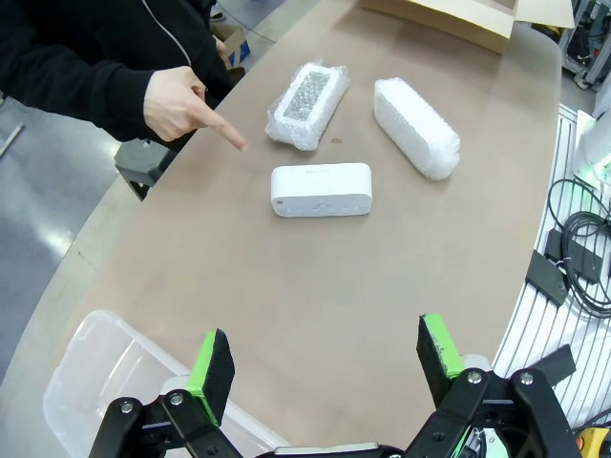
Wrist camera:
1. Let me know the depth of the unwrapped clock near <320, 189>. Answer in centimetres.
I'd estimate 43.7 cm.
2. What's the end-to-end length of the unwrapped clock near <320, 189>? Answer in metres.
0.129 m end to end.
